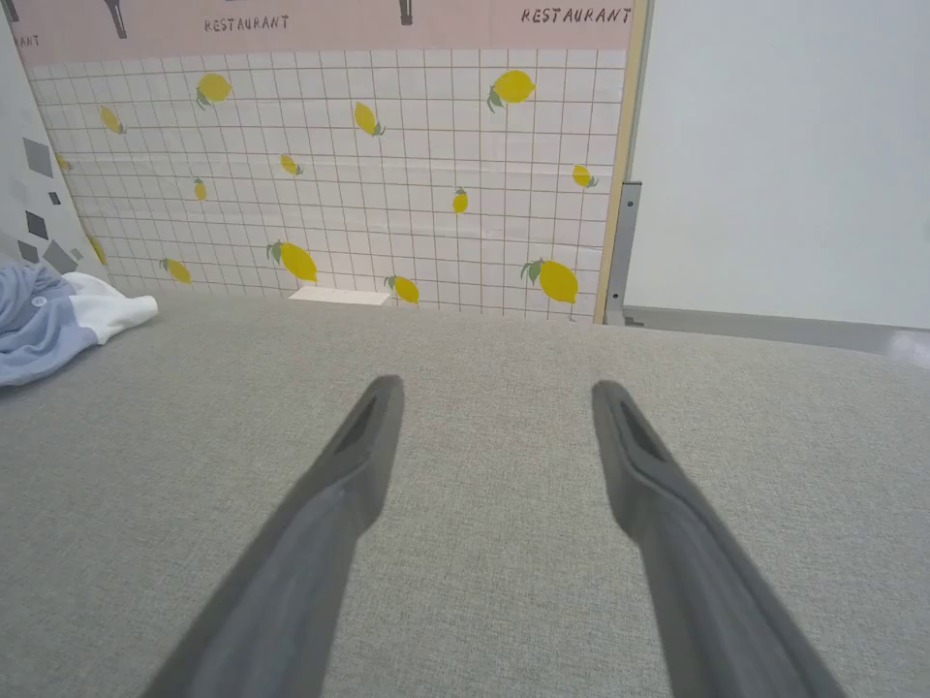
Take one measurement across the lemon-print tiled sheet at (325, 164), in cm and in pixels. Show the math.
True span: about 46.7 cm
Endpoints: (324, 285), (326, 51)
Span in the image = sqrt((326 - 324)^2 + (285 - 51)^2) = 234 px
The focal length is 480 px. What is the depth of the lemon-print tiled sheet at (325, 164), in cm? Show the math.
Depth = focal length * true span / span in the image = 480 * 46.7 / 234 = 95.8 cm
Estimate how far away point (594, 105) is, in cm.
81.1
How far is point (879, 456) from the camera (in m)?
0.33
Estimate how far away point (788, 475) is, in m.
0.31
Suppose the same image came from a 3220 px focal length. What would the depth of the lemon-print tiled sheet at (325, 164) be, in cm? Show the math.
Depth = focal length * true span / span in the image = 3220 * 46.7 / 234 = 642.6 cm
